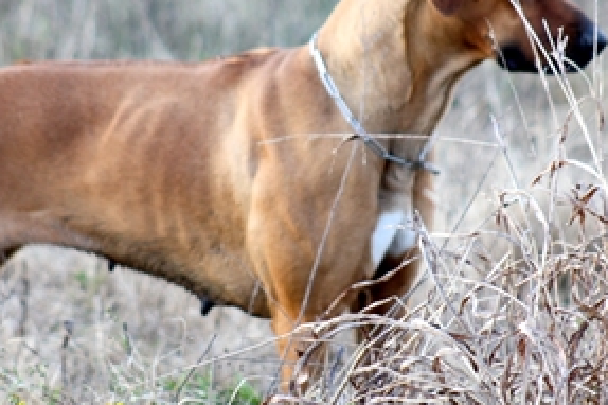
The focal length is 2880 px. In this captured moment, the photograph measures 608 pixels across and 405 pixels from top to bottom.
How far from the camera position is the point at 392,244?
8124 millimetres

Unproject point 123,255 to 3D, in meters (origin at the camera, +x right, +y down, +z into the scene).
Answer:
(-0.56, 0.16, 8.94)

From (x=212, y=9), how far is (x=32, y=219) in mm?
8985

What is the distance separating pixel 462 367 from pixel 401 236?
250 centimetres

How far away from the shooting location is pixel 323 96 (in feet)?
27.1

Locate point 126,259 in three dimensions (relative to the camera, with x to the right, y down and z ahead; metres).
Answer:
(-0.55, 0.18, 8.96)

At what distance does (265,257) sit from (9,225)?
86 cm

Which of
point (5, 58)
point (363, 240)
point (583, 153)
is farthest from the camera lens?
point (5, 58)

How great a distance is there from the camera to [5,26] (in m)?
17.4

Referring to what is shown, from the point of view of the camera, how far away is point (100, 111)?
348 inches

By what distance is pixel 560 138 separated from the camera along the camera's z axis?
18.2 ft

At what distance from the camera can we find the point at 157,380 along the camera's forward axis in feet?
23.2

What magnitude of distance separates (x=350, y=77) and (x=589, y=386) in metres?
2.90

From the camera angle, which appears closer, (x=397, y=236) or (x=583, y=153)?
(x=397, y=236)

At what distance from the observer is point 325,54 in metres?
8.40

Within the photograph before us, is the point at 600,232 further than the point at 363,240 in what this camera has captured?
No

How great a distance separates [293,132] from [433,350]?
2037 millimetres

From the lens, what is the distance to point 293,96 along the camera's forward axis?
27.4ft

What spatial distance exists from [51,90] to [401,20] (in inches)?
51.4

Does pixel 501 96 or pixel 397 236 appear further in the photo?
pixel 501 96

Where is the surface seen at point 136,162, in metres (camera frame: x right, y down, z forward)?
(-0.51, -0.12, 8.71)

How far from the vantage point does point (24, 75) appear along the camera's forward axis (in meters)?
8.88

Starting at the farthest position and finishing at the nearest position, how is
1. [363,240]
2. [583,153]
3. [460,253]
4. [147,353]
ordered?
[583,153] > [147,353] > [363,240] > [460,253]
